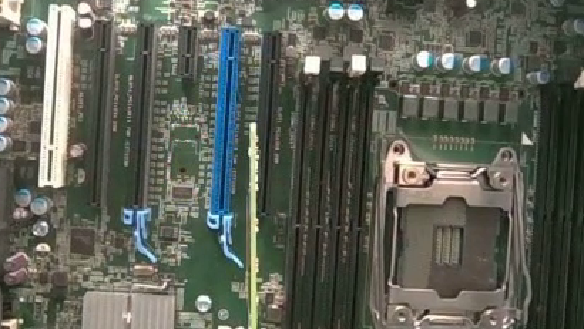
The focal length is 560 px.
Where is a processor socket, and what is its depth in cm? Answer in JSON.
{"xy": [446, 272], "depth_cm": 28.2}
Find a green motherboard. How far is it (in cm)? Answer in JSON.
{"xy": [342, 34], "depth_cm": 28.2}
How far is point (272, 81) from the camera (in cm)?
27.5
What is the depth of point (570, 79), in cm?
27.3
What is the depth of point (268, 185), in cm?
27.8
